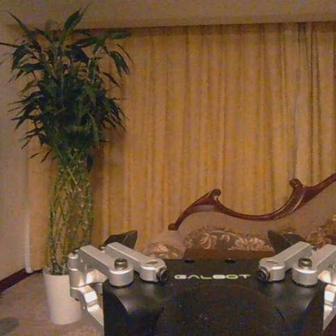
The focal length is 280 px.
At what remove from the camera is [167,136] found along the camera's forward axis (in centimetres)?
256.2

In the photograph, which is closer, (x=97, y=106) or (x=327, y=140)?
(x=97, y=106)

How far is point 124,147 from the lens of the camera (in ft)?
8.597

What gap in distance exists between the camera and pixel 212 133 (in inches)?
98.23

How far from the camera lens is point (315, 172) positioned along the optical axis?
2.334 m

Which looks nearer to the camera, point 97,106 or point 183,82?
point 97,106

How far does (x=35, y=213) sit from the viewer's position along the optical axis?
272.3 cm

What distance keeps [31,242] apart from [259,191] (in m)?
2.209

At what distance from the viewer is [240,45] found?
2464mm

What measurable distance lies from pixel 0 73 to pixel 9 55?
0.647 feet

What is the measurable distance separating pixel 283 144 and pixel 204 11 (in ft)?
4.242

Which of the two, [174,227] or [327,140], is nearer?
[174,227]

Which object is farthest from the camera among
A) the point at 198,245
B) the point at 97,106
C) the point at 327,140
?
the point at 327,140

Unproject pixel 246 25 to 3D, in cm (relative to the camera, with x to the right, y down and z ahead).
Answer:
(71.5, -129.5, 245.8)

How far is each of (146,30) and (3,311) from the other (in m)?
2.595

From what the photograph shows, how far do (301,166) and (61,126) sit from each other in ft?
6.450

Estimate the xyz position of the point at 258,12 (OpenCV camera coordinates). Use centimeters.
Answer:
(73.4, -127.2, 220.1)

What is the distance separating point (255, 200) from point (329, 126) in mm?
926

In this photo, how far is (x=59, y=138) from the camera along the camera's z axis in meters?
1.921

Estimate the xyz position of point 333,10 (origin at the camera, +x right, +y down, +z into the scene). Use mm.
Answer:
(1335, -1272, 2128)

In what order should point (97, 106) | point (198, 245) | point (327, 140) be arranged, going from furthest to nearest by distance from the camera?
point (327, 140), point (97, 106), point (198, 245)

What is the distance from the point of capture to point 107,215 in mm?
2634

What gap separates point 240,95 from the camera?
8.064 feet
